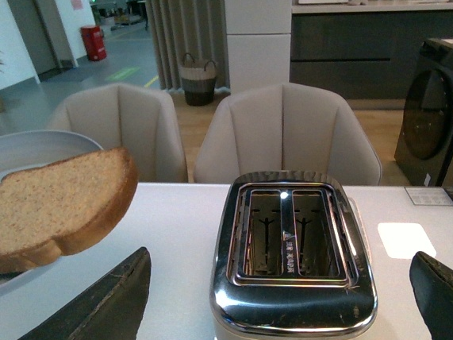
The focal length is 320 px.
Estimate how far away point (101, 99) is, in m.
0.952
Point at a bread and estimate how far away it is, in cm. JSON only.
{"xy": [60, 207], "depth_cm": 22.9}
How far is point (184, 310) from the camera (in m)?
0.488
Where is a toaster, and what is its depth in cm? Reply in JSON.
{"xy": [293, 296], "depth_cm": 27.5}
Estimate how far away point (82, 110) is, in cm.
94.6
